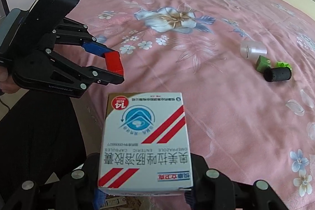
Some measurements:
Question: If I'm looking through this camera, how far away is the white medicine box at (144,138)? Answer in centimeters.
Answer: Approx. 8 cm.

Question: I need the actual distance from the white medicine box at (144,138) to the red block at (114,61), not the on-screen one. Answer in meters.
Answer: Approx. 0.17 m.

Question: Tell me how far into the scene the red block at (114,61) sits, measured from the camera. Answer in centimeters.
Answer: Approx. 23 cm.

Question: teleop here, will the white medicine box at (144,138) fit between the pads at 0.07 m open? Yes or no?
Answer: Yes.

